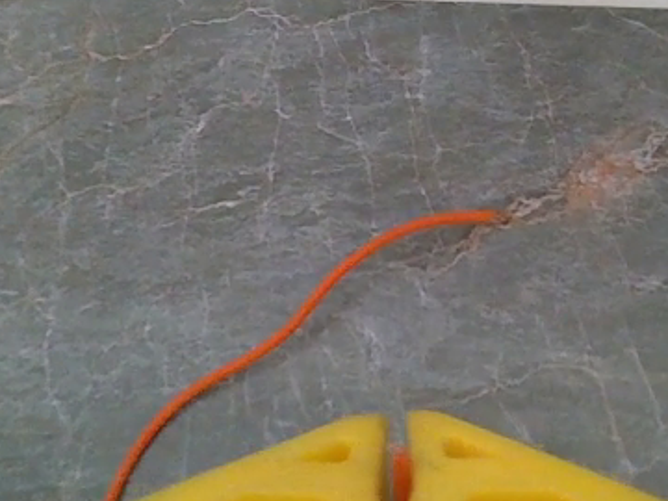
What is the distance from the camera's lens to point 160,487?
0.129 meters

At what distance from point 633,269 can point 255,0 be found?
0.321ft

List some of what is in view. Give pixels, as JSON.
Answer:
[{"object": "orange cable", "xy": [307, 308]}]

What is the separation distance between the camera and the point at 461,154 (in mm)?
136

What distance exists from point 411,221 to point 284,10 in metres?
0.058

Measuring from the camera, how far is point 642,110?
13.1 cm

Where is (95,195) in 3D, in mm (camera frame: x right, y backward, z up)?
(-48, -150, 11)

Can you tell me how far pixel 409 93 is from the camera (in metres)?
0.143

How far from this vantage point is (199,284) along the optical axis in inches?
5.48

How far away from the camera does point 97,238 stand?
0.147m

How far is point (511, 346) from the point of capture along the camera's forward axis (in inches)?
4.86

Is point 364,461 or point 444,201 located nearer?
point 364,461

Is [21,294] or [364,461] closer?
[364,461]

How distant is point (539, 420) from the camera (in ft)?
0.390

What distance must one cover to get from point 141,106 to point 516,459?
11.1 cm

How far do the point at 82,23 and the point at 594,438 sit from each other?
0.453 ft

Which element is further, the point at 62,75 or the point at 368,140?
the point at 62,75

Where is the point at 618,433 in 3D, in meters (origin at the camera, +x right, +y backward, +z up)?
(0.046, -0.115, -0.029)
